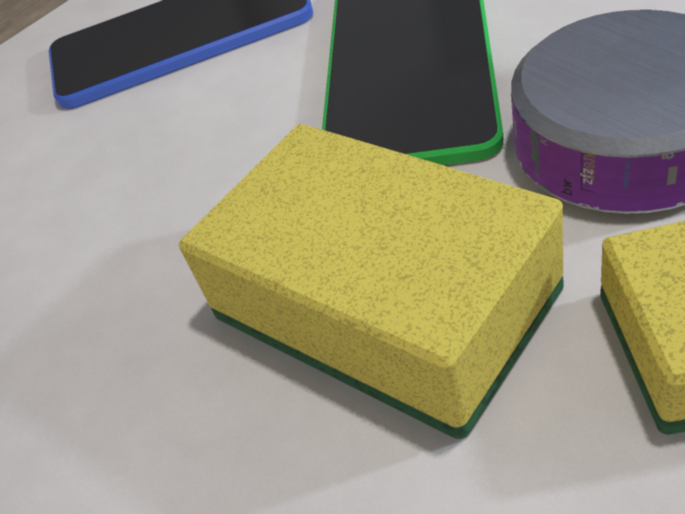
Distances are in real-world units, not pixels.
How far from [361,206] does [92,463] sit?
0.122 metres

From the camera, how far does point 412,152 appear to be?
1.046ft

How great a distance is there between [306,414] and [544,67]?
154 millimetres

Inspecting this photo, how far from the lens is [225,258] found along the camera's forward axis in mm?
252

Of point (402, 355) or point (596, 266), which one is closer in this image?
point (402, 355)

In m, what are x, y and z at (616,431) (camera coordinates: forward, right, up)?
(0.228, 0.079, -0.050)

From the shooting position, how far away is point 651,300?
0.222 metres

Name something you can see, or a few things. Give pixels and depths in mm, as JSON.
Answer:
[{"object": "phone", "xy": [161, 43], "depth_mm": 423}]

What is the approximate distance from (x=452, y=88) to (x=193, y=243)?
0.144 meters

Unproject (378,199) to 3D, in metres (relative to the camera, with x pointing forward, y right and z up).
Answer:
(0.256, 0.012, 0.019)

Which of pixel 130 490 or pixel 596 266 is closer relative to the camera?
pixel 130 490

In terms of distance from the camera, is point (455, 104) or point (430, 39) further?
point (430, 39)

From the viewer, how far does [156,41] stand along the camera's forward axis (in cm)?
42.6

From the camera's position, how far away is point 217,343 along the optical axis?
0.283m

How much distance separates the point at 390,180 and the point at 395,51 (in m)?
0.131

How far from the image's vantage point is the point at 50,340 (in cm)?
30.2

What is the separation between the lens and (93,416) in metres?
0.272

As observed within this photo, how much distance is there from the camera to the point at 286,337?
0.857 ft
